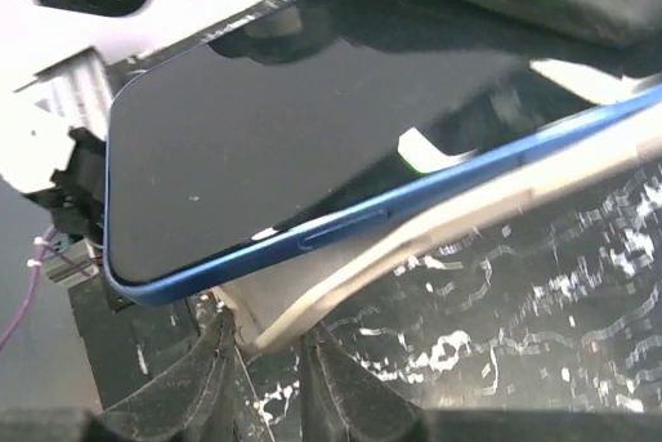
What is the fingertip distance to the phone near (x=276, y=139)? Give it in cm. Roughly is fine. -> 6
